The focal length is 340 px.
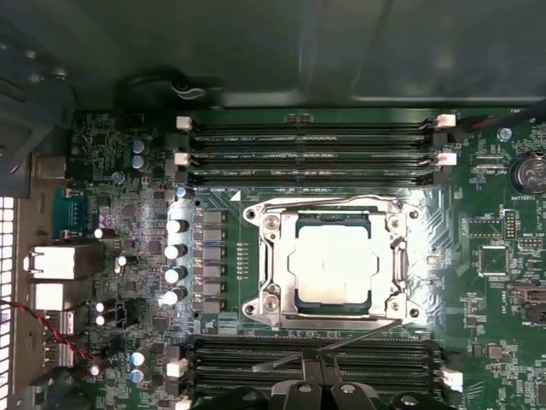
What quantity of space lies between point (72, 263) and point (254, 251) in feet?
0.320

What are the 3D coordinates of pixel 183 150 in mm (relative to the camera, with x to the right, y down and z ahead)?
(-50, -32, 190)

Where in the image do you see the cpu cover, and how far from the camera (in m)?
[275,266], 0.193 m

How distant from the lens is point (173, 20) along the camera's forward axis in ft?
0.404

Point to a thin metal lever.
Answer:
[370, 333]

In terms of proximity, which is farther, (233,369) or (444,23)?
(233,369)

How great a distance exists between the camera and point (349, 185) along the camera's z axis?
0.644 ft

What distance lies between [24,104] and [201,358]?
15.3cm

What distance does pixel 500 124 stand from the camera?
0.157m

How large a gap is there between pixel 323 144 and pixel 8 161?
6.17 inches

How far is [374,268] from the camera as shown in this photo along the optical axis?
0.620 feet

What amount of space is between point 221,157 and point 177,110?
0.040 meters

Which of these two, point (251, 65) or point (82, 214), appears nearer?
point (251, 65)

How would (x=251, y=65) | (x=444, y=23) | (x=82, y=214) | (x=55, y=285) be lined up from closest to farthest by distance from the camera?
(x=444, y=23)
(x=251, y=65)
(x=55, y=285)
(x=82, y=214)

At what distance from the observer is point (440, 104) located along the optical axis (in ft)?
0.634

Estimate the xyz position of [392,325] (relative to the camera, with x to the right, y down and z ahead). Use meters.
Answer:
(0.067, 0.066, 0.190)

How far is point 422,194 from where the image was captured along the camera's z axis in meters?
0.195

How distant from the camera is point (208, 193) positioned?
0.665 feet

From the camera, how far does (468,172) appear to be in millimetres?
194
